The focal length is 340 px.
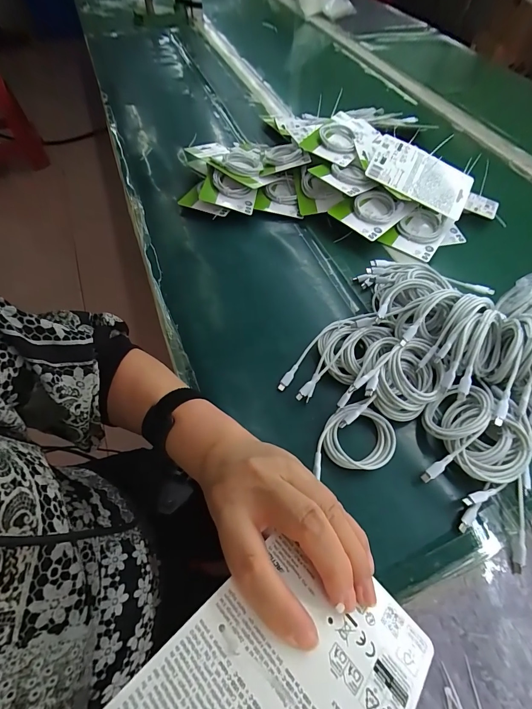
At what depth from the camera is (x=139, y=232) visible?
0.603 m

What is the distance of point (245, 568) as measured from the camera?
6.56 inches

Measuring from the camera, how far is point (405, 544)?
0.350 metres

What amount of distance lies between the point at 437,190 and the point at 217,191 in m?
0.400

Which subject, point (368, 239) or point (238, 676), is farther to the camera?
point (368, 239)

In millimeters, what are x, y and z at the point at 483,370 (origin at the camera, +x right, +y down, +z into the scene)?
(276, 21, 428)

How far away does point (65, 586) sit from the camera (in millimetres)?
235

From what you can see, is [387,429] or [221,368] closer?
[387,429]

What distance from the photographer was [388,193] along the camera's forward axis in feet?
2.053

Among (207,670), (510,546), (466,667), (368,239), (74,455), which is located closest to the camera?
(207,670)

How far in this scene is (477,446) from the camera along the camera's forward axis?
388 mm

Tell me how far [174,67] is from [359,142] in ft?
2.774

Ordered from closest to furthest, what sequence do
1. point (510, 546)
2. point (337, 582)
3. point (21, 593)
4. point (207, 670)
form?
1. point (207, 670)
2. point (337, 582)
3. point (21, 593)
4. point (510, 546)

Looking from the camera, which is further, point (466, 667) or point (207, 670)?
point (466, 667)

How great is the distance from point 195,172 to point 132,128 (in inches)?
9.85

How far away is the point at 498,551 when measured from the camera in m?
0.345

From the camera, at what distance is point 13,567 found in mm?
211

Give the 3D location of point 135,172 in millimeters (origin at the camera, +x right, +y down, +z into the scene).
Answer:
(-289, -404, 747)

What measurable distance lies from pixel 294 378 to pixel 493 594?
0.973 ft

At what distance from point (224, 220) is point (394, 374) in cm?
42.3

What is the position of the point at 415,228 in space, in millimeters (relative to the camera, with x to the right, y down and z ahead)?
(286, -241, 644)

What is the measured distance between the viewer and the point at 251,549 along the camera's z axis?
0.172 m

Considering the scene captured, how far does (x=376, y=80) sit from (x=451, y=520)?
1.198 metres
